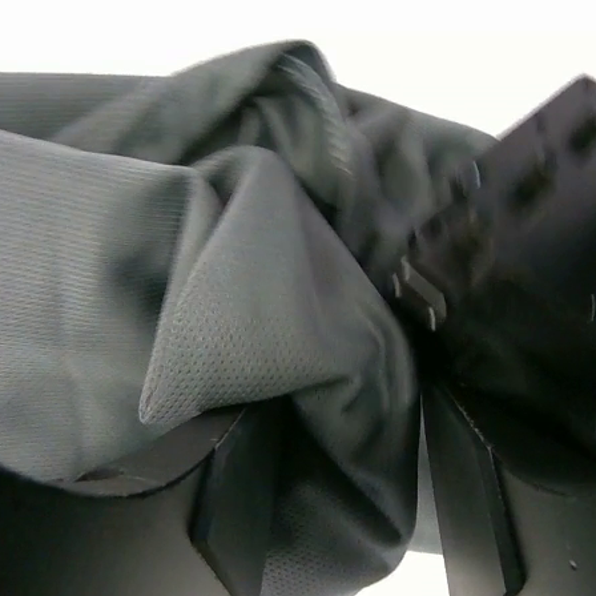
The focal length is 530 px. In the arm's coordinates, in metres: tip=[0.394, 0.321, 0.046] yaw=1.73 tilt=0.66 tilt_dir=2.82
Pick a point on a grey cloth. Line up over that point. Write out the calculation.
Grey cloth: at (166, 250)
Going straight down, the gripper lands at: (353, 375)
Offset right in the image ≈ -0.046 m
Offset up in the image ≈ 0.040 m
Image right, in the arm's axes = (cos(yaw), sin(yaw)) = (cos(1.73), sin(1.73)) = (-0.159, 0.987)
Image up, in the arm's axes = (-sin(yaw), cos(yaw)) = (-0.987, -0.159)
Move = offset right × image right + offset up × image up = -0.046 × (-0.159, 0.987) + 0.040 × (-0.987, -0.159) = (-0.032, -0.052) m
New position = tip + move = (0.394, 0.321) + (-0.032, -0.052) = (0.362, 0.269) m
Distance to move = √((-0.032)² + (-0.052)²) = 0.061 m
Lined up to begin with (within 0.02 m)? 0.061 ≥ 0.02, so no
